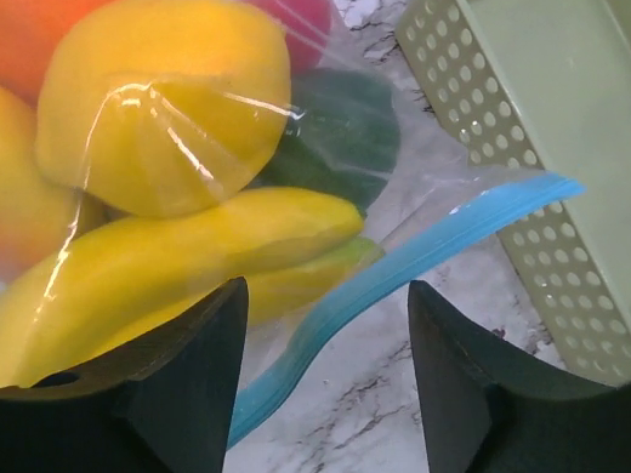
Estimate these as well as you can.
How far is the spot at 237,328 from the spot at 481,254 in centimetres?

22.5

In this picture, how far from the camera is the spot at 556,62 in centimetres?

34.4

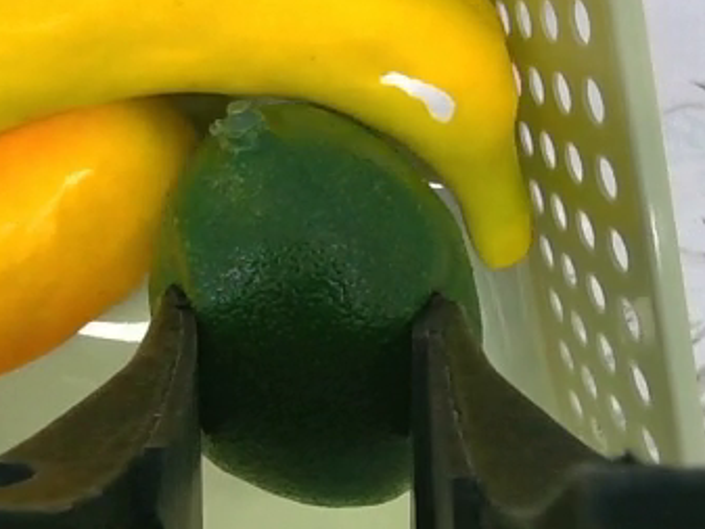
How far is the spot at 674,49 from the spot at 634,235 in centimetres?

9.4

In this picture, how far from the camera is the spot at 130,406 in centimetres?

9.4

